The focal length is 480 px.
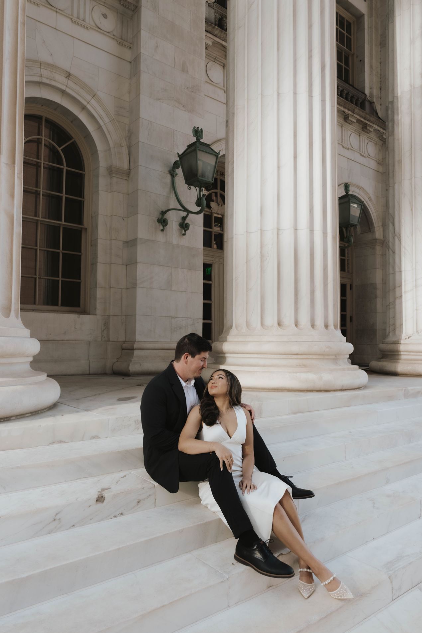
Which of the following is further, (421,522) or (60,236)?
(60,236)

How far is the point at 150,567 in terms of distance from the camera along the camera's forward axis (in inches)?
118

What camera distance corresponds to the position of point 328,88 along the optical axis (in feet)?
23.3

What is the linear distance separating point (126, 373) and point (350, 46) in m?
15.7

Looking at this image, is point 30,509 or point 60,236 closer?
point 30,509

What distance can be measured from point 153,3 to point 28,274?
21.2 ft

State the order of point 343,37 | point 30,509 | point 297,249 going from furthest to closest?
point 343,37
point 297,249
point 30,509

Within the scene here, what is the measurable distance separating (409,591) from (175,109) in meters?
9.85

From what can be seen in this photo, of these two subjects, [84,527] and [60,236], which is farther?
[60,236]

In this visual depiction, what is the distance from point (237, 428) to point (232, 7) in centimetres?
674

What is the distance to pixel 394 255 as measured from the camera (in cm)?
1048

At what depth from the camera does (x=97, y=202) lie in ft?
32.0

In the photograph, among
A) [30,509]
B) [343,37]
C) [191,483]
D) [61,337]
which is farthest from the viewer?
[343,37]

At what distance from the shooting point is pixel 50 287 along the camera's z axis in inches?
366

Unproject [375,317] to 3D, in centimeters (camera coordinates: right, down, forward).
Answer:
(603, 3, 1756)

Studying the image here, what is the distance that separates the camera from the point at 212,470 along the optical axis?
335cm

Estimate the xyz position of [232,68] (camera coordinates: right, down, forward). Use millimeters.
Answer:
(321, -3786, 7327)

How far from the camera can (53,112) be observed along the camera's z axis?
9372 mm

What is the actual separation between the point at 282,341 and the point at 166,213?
477 centimetres

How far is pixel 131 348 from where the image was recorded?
9529mm

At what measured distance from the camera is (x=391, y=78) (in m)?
10.9

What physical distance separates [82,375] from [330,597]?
277 inches

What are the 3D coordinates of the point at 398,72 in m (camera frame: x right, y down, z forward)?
(4.15, -5.40, 10.66)
